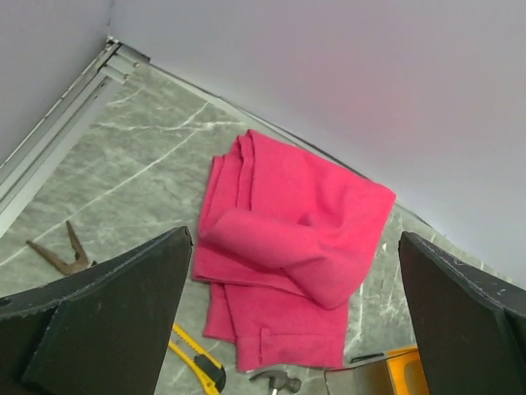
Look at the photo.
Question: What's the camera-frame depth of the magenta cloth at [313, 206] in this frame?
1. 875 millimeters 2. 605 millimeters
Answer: 2. 605 millimeters

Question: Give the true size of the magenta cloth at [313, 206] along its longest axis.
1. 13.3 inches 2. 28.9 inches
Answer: 1. 13.3 inches

